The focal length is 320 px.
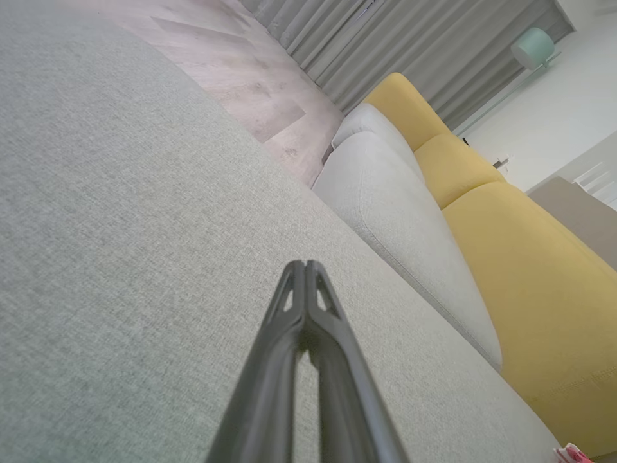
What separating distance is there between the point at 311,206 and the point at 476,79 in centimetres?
360.0

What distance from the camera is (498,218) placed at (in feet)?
4.158

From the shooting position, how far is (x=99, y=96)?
0.220 metres

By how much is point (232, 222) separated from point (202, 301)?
7.6 centimetres

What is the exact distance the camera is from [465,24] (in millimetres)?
3003

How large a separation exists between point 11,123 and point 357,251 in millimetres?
317

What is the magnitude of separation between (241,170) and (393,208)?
1.716 ft

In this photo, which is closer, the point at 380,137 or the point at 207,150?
the point at 207,150

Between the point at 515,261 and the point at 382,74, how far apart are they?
2.840 metres

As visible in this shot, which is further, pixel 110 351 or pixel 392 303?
pixel 392 303

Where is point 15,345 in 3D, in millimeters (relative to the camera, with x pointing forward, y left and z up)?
(104, 104, -41)

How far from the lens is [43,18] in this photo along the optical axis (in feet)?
0.798

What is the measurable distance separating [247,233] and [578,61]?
3.281 metres

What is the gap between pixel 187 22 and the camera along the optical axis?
1647 mm

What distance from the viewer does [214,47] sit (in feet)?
5.612

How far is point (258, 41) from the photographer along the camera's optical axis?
8.531ft

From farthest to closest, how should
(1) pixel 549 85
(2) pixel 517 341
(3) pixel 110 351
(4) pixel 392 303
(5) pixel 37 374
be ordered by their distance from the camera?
1. (1) pixel 549 85
2. (2) pixel 517 341
3. (4) pixel 392 303
4. (3) pixel 110 351
5. (5) pixel 37 374

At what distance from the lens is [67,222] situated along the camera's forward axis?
144mm

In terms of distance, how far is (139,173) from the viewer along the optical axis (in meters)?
0.197

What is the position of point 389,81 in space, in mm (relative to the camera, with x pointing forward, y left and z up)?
(2580, -654, 1205)

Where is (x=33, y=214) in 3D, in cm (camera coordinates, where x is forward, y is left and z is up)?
(13.5, 12.3, 0.8)

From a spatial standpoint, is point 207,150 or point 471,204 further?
point 471,204

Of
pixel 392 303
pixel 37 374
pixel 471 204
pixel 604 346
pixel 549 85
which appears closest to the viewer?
pixel 37 374
